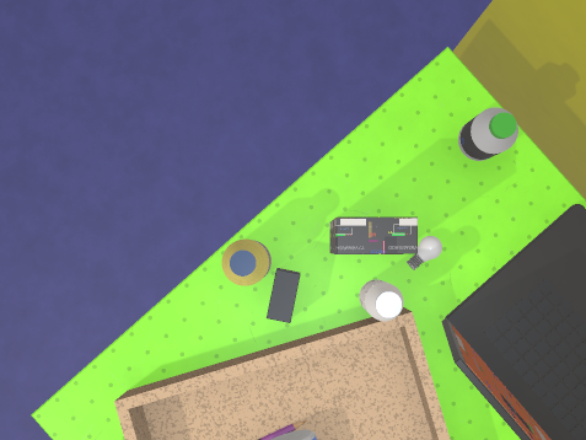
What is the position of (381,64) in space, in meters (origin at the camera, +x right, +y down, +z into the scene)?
(0.205, -0.361, 1.816)

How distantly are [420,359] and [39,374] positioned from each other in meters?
1.118

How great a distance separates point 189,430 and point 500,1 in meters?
0.719

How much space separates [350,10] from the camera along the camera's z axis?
5.975 feet

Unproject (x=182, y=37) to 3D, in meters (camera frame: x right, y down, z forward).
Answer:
(-0.255, -0.421, 1.822)

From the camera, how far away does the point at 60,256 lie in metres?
1.806

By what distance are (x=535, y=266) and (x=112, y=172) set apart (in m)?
1.083

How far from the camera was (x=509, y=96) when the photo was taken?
1323mm

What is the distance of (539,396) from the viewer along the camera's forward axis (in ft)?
3.363

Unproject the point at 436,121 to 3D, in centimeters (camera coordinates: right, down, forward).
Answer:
(19.3, -13.3, 105.2)

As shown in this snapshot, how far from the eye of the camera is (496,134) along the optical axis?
0.918m

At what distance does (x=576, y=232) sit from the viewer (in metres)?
1.033

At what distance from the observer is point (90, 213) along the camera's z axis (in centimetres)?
180.9

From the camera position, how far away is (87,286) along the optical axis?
5.917 ft

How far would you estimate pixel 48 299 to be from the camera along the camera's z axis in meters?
1.803
